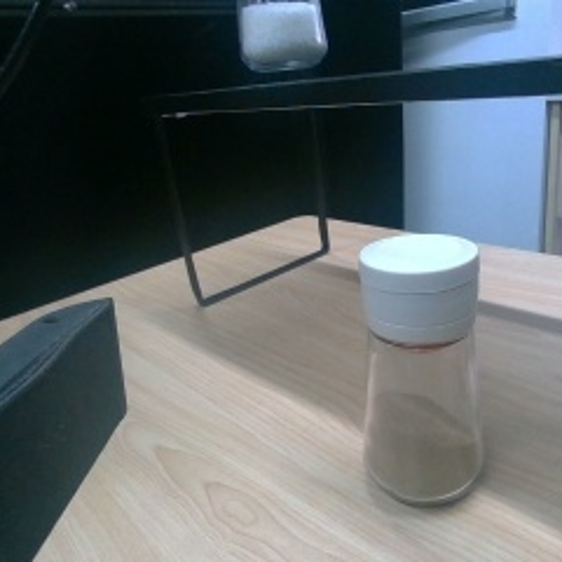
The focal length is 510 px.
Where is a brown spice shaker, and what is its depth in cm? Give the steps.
Position in the image: (417, 366)
Opposite edges: (418, 234), (424, 504)
Size in the image = √((424 − 418)² + (504 − 234)²) = 270 px
Actual size ≈ 16.6 cm
Distance from the camera = focal length × actual size ÷ size in the image = 510 × 16.6 ÷ 270 = 31.4 cm
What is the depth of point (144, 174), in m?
1.461
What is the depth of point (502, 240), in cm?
188.6
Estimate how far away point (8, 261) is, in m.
1.264
